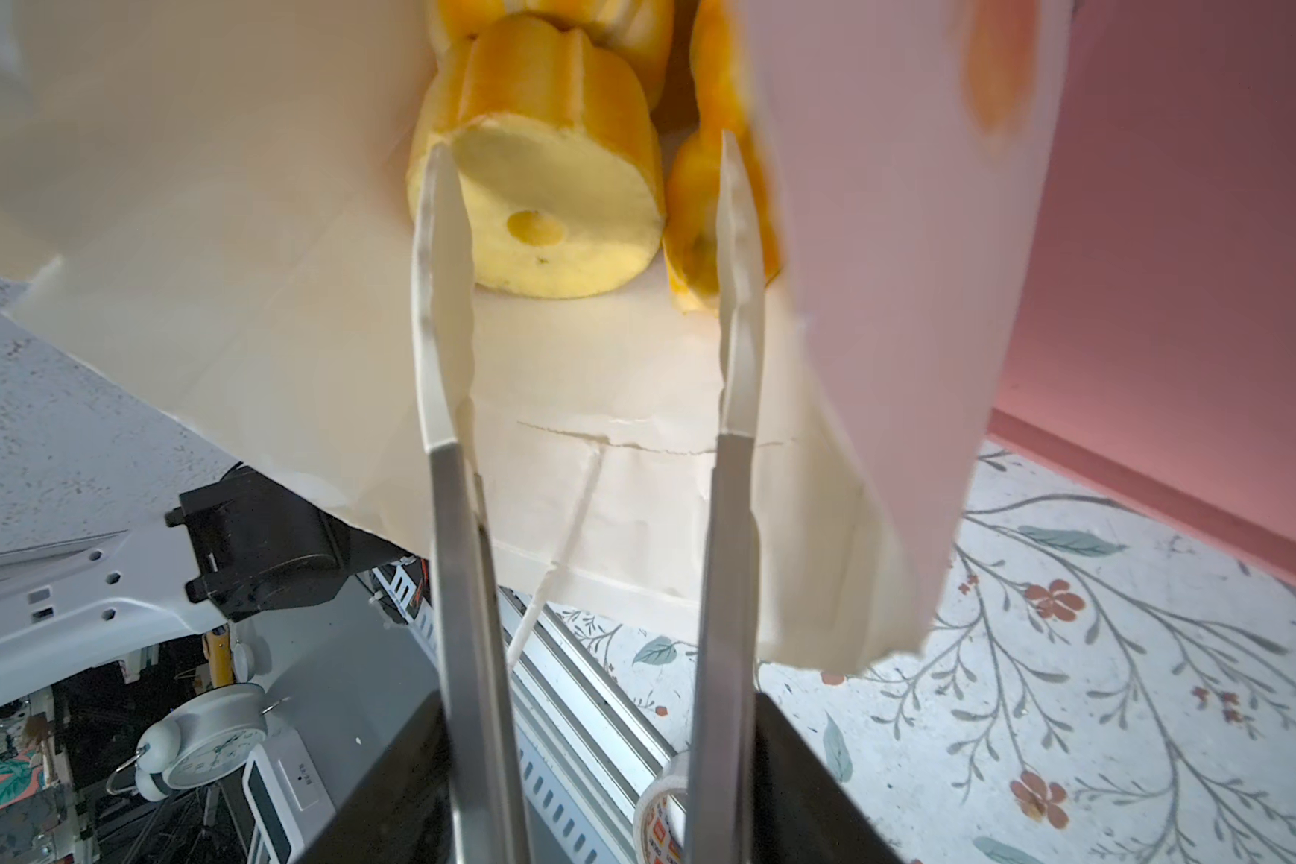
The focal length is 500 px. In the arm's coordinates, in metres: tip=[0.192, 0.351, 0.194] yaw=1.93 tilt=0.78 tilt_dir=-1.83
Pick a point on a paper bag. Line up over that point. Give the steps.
Paper bag: at (130, 165)
Spot straight below the gripper: (595, 720)
Gap right in the picture ≈ -0.097 m
Gap up in the picture ≈ 0.107 m
Picture right, in the arm's axes = (cos(yaw), sin(yaw)) = (cos(1.93), sin(1.93)) = (-0.352, 0.936)
Picture up, in the arm's axes = (-sin(yaw), cos(yaw)) = (-0.936, -0.352)
Move = gap right × picture right + gap up × picture up = -0.097 × (-0.352, 0.936) + 0.107 × (-0.936, -0.352) = (-0.066, -0.128) m
Target = tip + move = (0.192, 0.351) + (-0.066, -0.128) = (0.126, 0.223) m
Distance to move = √((-0.066)² + (-0.128)²) = 0.144 m
Lined up already (within 0.02 m)? 0.144 ≥ 0.02, so no
